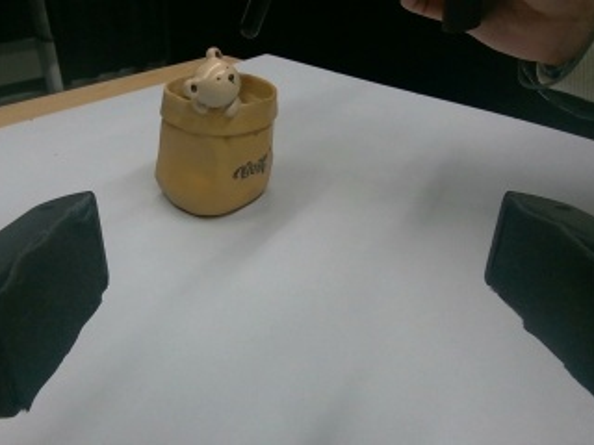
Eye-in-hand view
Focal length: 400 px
Which of these two is further from the camera: the tan pouch-shaped cup seen at (x=216, y=154), point (x=21, y=336)?
The tan pouch-shaped cup seen at (x=216, y=154), I'd say.
Nearer to camera: point (x=58, y=97), or point (x=416, y=201)?
Point (x=416, y=201) is in front.
Work out how far the tan pouch-shaped cup seen at (x=216, y=154) is from point (x=416, y=201). No need to be exact.
17 centimetres or so.
Could you estimate how far point (x=385, y=358) is from the camera? No need to be exact.
Roughly 20 centimetres from the viewpoint.
Quick one: depth of point (x=275, y=171)? No need to be exact.
Its depth is about 35 centimetres.
Distance of point (x=555, y=212) from the lens? No need to be exact.
Maybe 7 centimetres.
